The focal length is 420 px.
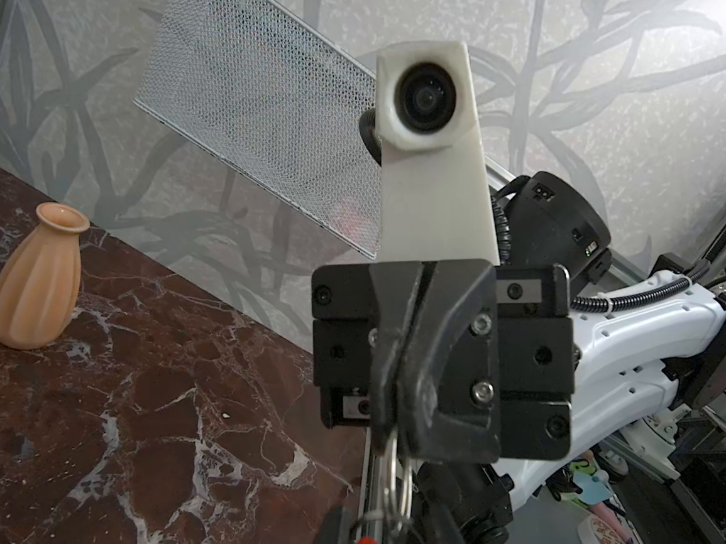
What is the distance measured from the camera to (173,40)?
0.579 meters

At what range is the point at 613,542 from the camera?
66.4cm

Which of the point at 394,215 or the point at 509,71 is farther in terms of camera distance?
the point at 509,71

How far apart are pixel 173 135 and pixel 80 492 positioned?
1.557ft

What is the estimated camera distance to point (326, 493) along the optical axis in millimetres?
465

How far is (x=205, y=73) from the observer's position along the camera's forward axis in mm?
596

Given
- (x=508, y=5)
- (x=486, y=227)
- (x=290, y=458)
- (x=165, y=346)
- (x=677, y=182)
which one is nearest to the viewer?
(x=486, y=227)

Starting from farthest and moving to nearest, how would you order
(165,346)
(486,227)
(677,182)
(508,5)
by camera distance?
(677,182) → (508,5) → (165,346) → (486,227)

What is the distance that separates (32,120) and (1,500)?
21.84 inches

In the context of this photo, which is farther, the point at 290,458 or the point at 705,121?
the point at 705,121

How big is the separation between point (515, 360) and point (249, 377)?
452 millimetres

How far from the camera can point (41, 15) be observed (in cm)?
61.9

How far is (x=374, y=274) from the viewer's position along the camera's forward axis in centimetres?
15.0

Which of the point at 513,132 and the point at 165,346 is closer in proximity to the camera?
the point at 165,346

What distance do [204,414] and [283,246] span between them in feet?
0.954

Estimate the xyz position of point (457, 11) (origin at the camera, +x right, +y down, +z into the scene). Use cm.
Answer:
(12.8, -32.5, 57.1)

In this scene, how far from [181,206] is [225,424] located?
353 millimetres

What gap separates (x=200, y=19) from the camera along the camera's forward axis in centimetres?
58.0

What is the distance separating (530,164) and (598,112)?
10.9cm

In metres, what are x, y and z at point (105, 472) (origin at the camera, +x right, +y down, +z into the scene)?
(-0.214, 0.157, 0.362)

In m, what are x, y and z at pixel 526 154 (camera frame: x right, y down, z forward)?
(0.241, -0.160, 0.612)

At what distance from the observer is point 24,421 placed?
361 millimetres

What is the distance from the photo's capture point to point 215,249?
2.283 feet
